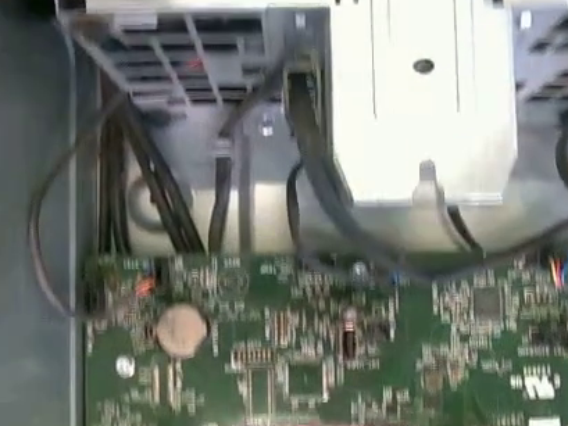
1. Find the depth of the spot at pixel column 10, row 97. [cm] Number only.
17.5
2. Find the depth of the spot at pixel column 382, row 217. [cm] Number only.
23.7
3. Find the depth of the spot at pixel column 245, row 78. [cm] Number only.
20.4
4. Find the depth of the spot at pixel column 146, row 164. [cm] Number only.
23.4
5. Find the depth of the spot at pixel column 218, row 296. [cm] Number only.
22.1
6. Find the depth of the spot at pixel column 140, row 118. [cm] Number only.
23.6
